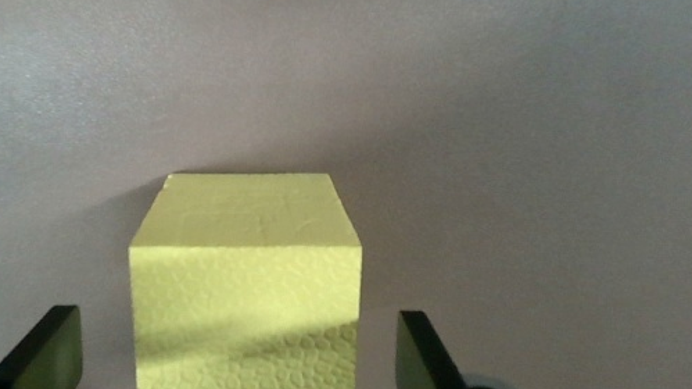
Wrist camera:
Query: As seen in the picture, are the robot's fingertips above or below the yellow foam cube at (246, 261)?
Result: below
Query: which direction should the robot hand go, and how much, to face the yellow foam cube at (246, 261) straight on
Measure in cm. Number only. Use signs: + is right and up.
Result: (0.3, 3.1)
